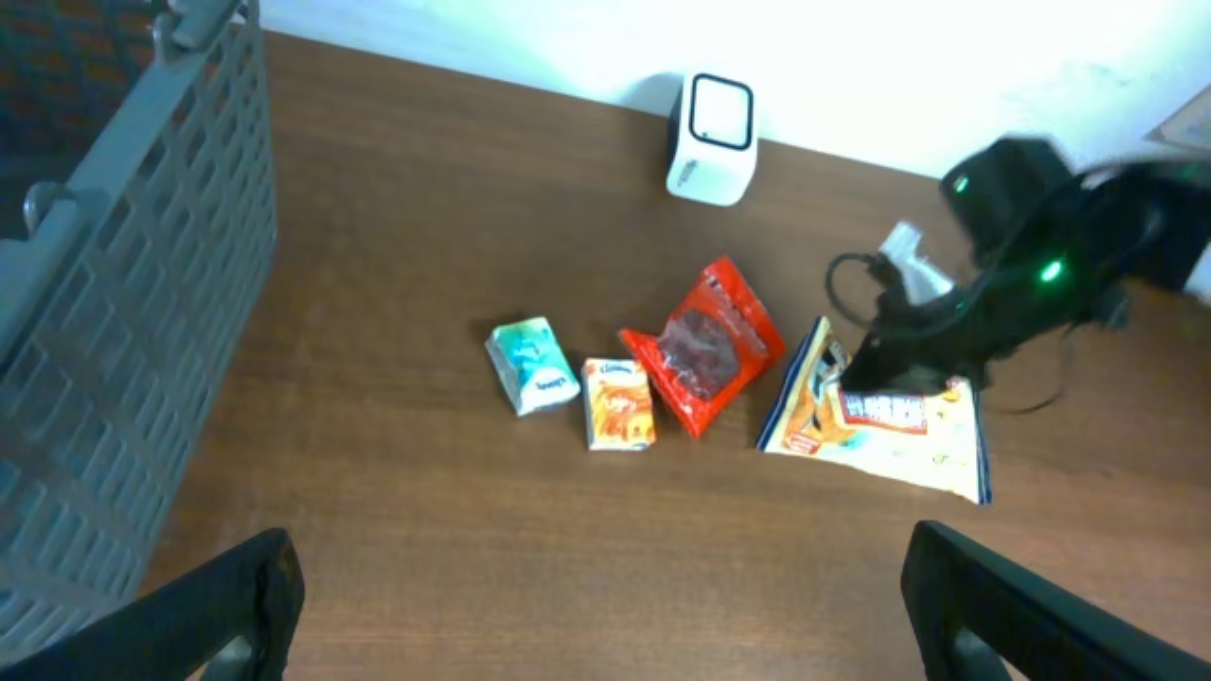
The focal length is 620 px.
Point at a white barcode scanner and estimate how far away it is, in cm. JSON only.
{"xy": [712, 122], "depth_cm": 65.6}
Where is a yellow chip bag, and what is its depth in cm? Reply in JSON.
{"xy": [615, 377], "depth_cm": 51.1}
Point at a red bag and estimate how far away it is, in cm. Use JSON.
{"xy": [716, 347], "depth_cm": 55.7}
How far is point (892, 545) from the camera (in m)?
0.535
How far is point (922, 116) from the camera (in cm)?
76.1
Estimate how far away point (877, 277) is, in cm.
52.0
